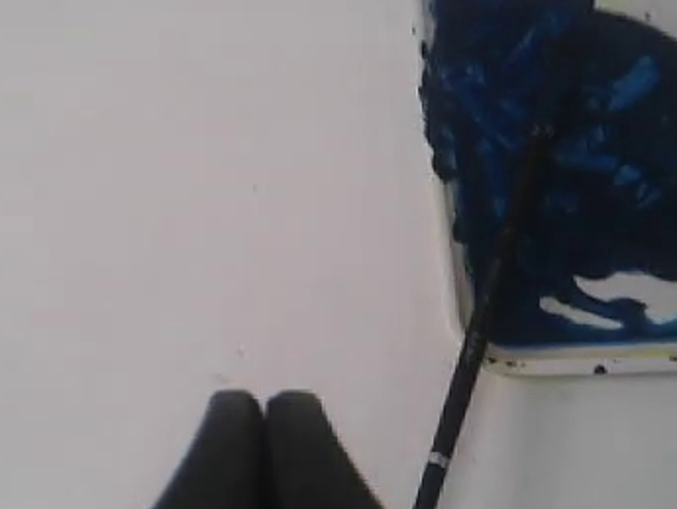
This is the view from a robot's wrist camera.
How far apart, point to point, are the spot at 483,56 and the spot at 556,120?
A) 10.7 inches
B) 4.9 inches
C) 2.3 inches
C
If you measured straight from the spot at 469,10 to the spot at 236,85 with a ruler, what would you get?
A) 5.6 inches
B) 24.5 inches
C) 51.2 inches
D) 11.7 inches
A
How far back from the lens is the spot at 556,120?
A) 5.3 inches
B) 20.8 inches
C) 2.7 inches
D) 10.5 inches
B
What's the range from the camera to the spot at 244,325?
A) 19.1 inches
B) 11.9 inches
A
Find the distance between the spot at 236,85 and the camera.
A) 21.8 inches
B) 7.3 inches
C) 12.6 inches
A
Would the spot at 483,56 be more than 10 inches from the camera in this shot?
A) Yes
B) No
A
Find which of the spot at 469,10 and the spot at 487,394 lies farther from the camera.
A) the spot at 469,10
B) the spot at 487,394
A
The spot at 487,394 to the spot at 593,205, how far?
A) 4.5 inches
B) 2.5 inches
A
